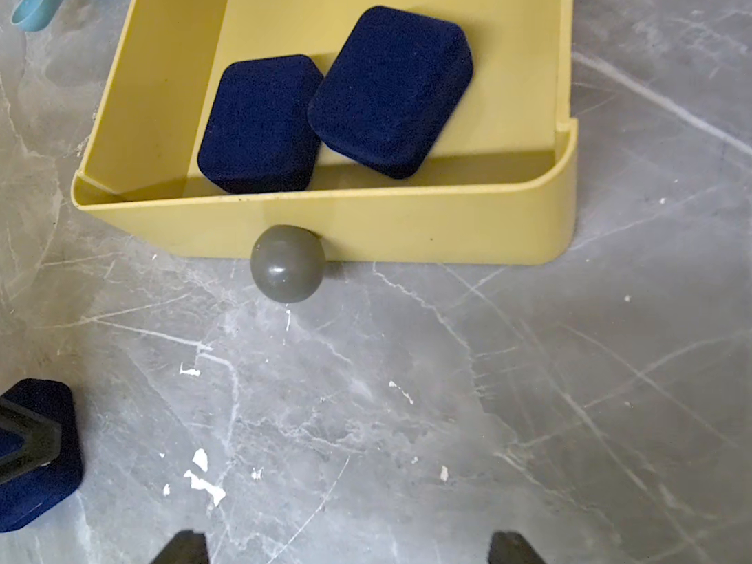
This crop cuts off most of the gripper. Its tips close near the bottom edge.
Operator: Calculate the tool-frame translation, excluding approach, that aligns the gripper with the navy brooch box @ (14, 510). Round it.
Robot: Left 15 cm; down 9 cm.
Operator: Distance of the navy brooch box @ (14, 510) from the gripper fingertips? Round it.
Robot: ~20 cm.
